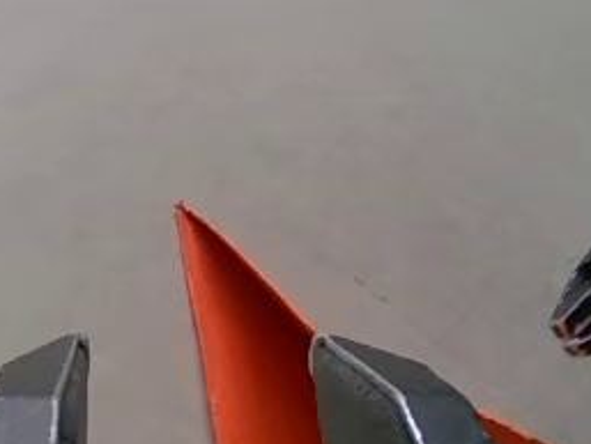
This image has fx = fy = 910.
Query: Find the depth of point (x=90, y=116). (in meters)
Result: 0.22 m, roughly.
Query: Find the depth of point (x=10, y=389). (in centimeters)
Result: That's 8 cm.
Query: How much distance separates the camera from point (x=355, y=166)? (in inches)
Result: About 10 in from the camera.
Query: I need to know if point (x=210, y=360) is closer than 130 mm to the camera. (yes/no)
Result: No
